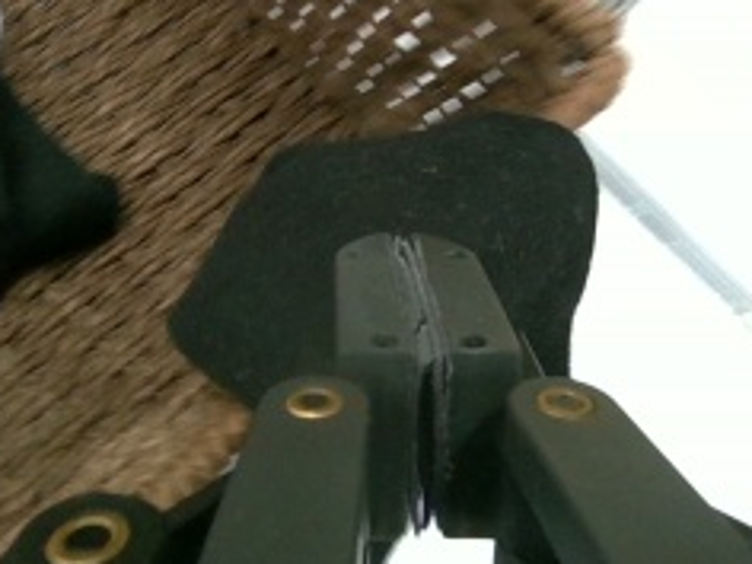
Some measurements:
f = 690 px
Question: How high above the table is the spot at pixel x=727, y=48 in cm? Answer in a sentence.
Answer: The spot at pixel x=727, y=48 is 0.0 cm above the table.

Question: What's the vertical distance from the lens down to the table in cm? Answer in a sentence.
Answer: The camera is 23.4 cm above the table.

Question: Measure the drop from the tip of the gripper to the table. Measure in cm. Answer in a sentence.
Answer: The tool tip's height over the table is 12.8 cm.

